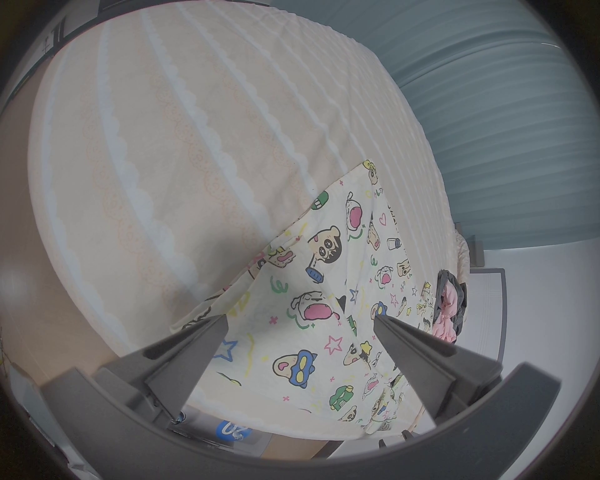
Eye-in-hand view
how far is it pixel 258,321 to pixel 336,194
Answer in millimetres. Just the number.
167
Report the depth value at pixel 336,194. Answer in millimetres. Just the number.
200
Order pixel 327,247 and pixel 258,321 by distance to the camera: which is closest?
pixel 258,321
Depth-wise, which is further back, pixel 340,242 or pixel 226,346?
pixel 340,242
